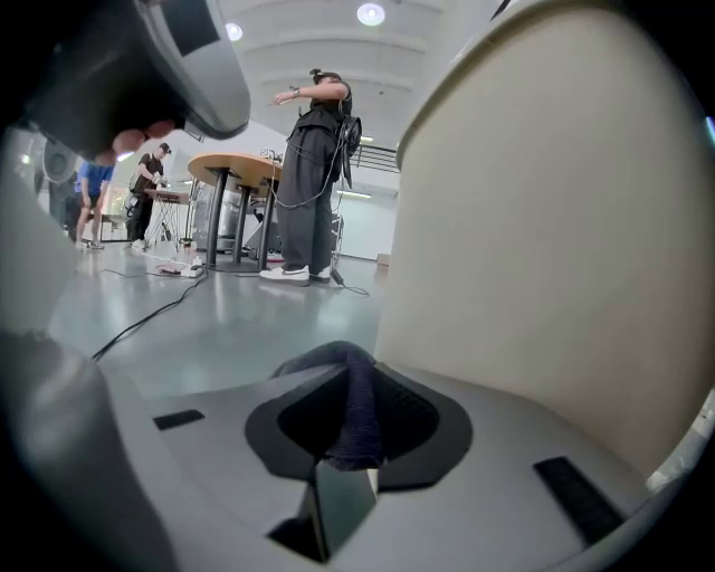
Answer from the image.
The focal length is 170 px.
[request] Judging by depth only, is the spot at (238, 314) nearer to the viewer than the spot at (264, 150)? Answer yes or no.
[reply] Yes.
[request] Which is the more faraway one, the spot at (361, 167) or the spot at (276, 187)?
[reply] spot at (361, 167)
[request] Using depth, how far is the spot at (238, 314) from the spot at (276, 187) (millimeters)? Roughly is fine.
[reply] 1155
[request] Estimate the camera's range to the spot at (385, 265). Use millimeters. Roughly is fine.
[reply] 3092
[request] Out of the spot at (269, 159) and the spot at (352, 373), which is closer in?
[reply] spot at (352, 373)
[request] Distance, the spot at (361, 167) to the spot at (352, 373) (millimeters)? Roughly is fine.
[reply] 5564
